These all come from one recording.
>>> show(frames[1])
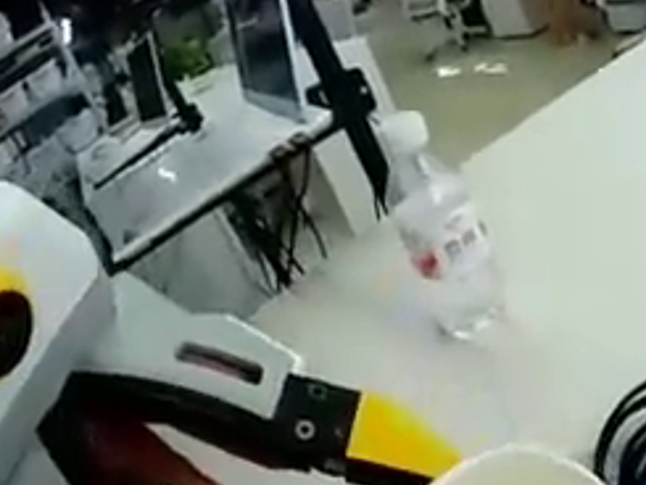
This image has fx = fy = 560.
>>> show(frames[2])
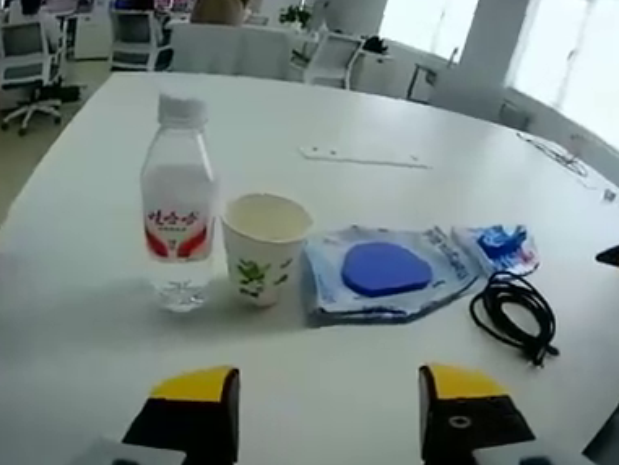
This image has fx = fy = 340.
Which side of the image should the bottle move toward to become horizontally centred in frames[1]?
left
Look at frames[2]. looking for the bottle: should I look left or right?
left
